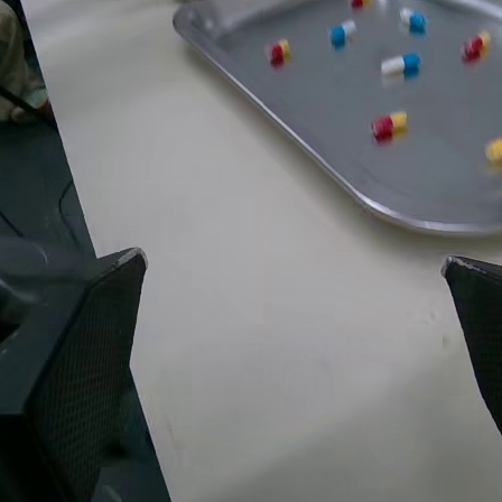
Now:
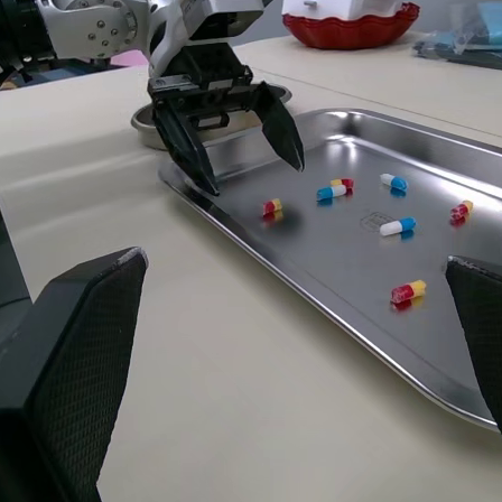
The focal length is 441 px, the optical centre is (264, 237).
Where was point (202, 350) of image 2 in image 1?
[193, 176]
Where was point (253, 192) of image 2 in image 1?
[266, 37]
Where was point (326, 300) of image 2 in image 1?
[299, 129]
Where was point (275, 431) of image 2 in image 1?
[240, 236]
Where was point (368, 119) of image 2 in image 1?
out of view
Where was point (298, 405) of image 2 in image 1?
[264, 217]
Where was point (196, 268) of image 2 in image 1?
[200, 110]
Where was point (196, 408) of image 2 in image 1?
[181, 219]
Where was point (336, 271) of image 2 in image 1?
[328, 109]
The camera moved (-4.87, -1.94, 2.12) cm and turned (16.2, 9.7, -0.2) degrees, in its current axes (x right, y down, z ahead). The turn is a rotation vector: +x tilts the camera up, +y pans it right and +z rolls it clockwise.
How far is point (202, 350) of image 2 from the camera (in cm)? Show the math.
Same point in image 1: (193, 176)
Lens distortion: small
Corrected for the turn = (193, 176) rotated by (-16.2, -9.7, 0.2) degrees = (113, 302)
Parallax in x = 113 - 202 = -89 px
Pixels from centre = 113 - 264 = -151 px
Depth = (focal length * move right - pixels from centre * move ahead) / parallax = (441 * (-4.87) - (-151) * 2.12) / (-89) = (-2147.67 - (-320.12)) / (-89) = -1827.55 / (-89) = 20.5 cm
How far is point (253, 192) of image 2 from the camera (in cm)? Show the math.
Same point in image 1: (266, 37)
Lens distortion: small
Corrected for the turn = (266, 37) rotated by (-16.2, -9.7, 0.2) degrees = (194, 172)
Parallax in x = 194 - 253 = -59 px
Pixels from centre = 194 - 264 = -70 px
Depth = (focal length * move right - pixels from centre * move ahead) / parallax = (441 * (-4.87) - (-70) * 2.12) / (-59) = (-2147.67 - (-148.4)) / (-59) = -1999.27 / (-59) = 33.9 cm
